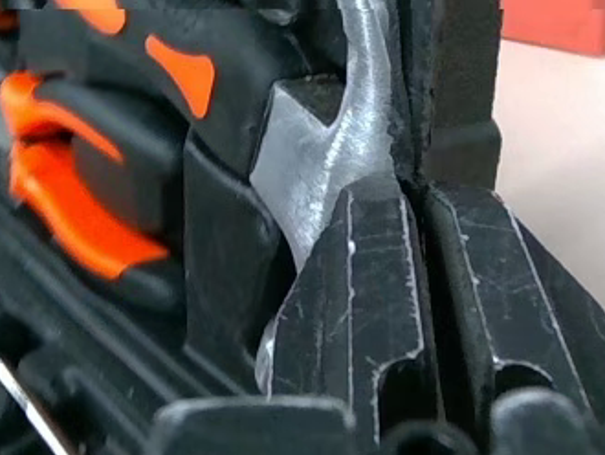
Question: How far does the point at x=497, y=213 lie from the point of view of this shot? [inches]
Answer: about 3 in

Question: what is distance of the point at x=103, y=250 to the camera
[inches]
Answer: about 8 in

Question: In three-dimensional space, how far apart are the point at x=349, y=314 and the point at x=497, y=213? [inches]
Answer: about 1 in

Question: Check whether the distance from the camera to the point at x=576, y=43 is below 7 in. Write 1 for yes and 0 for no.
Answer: 0

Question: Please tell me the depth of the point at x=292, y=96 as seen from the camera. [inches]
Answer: about 5 in

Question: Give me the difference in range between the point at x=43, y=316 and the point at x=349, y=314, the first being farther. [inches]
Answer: about 5 in

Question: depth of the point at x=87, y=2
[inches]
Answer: about 7 in

